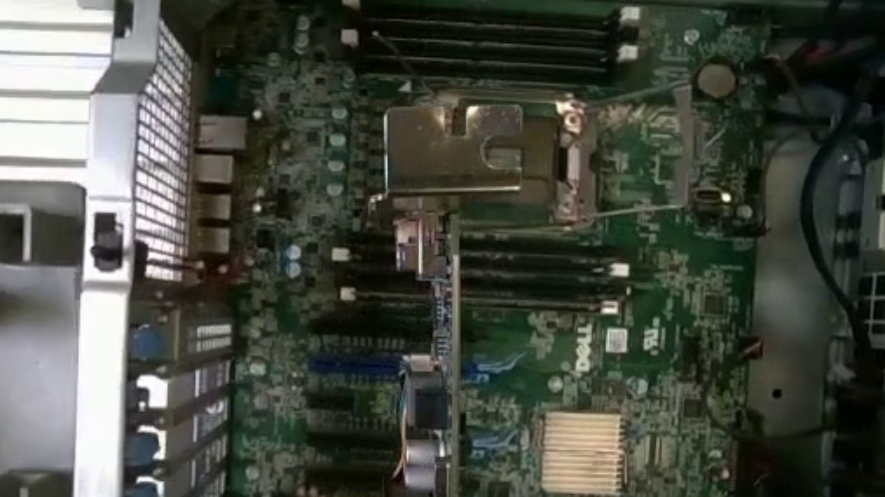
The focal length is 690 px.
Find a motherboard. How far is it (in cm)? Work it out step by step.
Position in the image: (603, 328)
Edge pixels: (232, 284), (752, 280)
Size in pixels = sqrt((752 - 232)**2 + (284 - 280)**2) = 520 px
Real size ~ 28.6 cm
Distance from the camera = focal length * real size / size in pixels = 690 * 28.6 / 520 = 38.0 cm
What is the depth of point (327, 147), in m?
0.38
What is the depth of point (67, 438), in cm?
40.1
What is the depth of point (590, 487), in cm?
37.2
